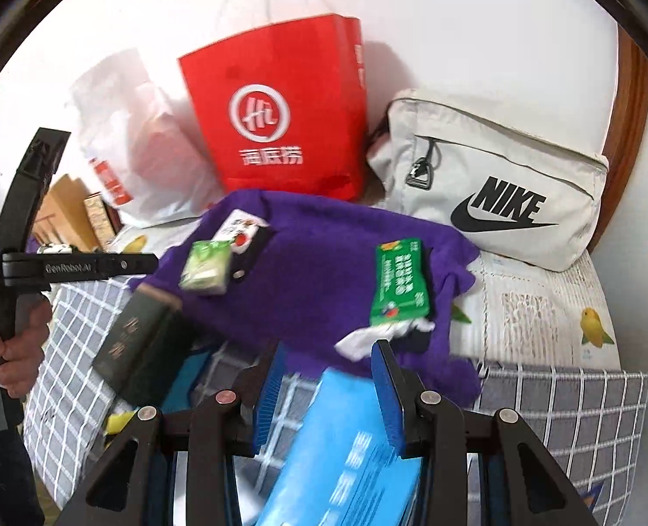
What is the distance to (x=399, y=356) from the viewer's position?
22.9 cm

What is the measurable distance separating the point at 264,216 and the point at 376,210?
6.42 inches

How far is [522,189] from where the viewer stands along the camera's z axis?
240 mm

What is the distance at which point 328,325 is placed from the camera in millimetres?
264

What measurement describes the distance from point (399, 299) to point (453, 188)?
0.148 m

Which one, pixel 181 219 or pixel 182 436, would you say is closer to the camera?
pixel 182 436

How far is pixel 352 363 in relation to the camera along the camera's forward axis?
0.219 meters

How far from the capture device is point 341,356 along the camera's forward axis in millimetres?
235

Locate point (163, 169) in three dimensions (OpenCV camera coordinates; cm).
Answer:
(-25.2, -15.1, 35.1)

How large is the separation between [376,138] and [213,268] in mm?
287

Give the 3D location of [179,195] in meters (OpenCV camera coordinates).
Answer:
(-0.239, -0.115, 0.391)

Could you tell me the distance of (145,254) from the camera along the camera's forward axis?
19.4 centimetres

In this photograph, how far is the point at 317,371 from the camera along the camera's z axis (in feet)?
0.699

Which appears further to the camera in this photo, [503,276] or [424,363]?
[503,276]

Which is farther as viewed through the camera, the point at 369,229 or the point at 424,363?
the point at 369,229

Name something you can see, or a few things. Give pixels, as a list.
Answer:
- brown wooden strip (631,91)

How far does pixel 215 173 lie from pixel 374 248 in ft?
1.011

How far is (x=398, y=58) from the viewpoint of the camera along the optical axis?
307 mm
